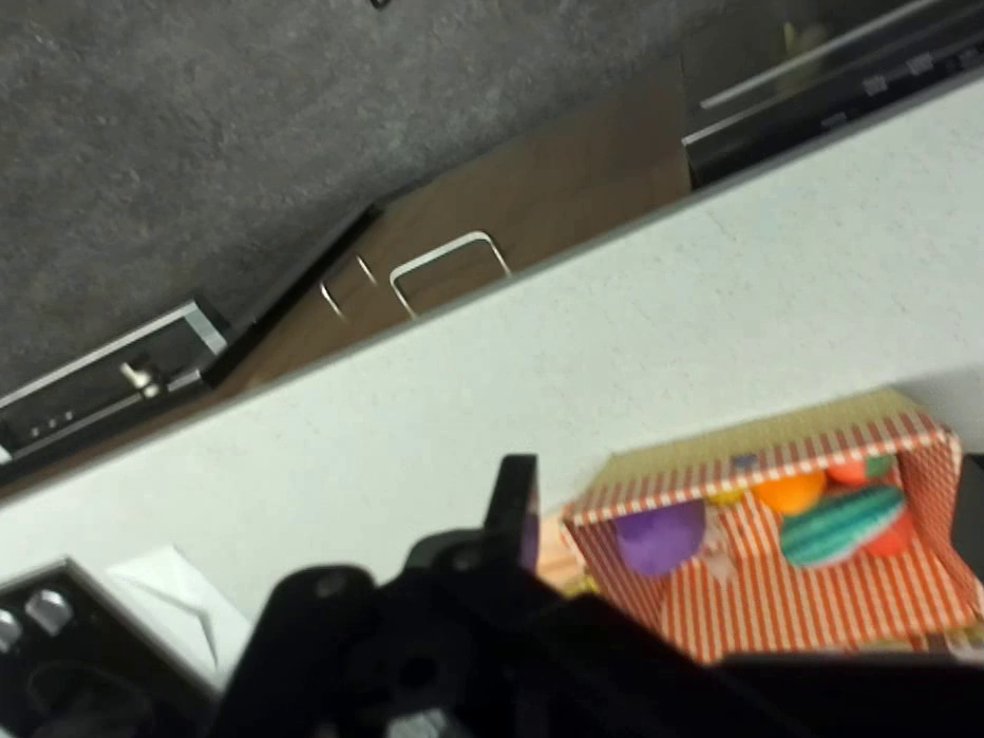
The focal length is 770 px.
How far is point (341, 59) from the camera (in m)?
1.371
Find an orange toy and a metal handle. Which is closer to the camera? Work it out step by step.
Orange toy: pixel (790, 494), depth ≈ 56.0 cm
Metal handle: pixel (410, 265), depth ≈ 73.6 cm
Compare the depths: 56.0 < 73.6
Answer: orange toy
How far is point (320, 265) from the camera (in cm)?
110.0
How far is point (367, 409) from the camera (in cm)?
63.9
